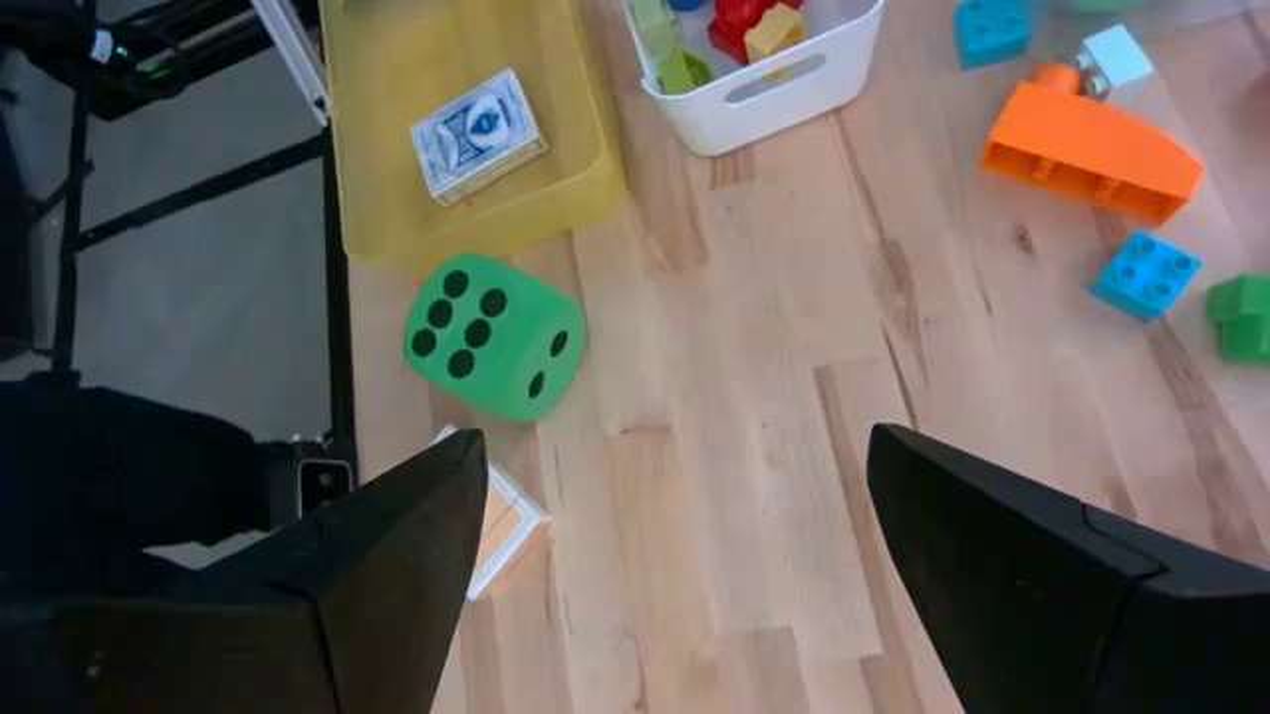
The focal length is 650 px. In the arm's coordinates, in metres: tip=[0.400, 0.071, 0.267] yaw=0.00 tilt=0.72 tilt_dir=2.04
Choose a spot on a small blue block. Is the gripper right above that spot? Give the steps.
Small blue block: at (1147, 274)
Where the gripper would land: (832, 509)
Error right in the image ≈ 0.159 m
Error up in the image ≈ 0.110 m
Image right, in the arm's axes = (cos(yaw), sin(yaw)) = (cos(0.00), sin(0.00)) = (1.000, 0.000)
Image up, in the arm's axes = (-sin(yaw), cos(yaw)) = (0.000, 1.000)
Move = error right × image right + error up × image up = 0.159 × (1.000, 0.000) + 0.110 × (0.000, 1.000) = (0.159, 0.110) m
Target = tip + move = (0.400, 0.071) + (0.159, 0.110) = (0.559, 0.181) m
Length of the move = √(0.159² + 0.110²) = 0.193 m
Lined up (within 0.02 m)? 0.193 ≥ 0.02, so no
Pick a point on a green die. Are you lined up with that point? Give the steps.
Green die: at (497, 328)
Where the gripper would land: (832, 509)
Error right in the image ≈ -0.162 m
Error up in the image ≈ 0.095 m
Image right, in the arm's axes = (cos(yaw), sin(yaw)) = (cos(0.00), sin(0.00)) = (1.000, 0.000)
Image up, in the arm's axes = (-sin(yaw), cos(yaw)) = (0.000, 1.000)
Move = error right × image right + error up × image up = -0.162 × (1.000, 0.000) + 0.095 × (0.000, 1.000) = (-0.162, 0.095) m
Target = tip + move = (0.400, 0.071) + (-0.162, 0.095) = (0.238, 0.166) m
Length of the move = √((-0.162)² + 0.095²) = 0.188 m
Lined up (within 0.02 m)? 0.188 ≥ 0.02, so no
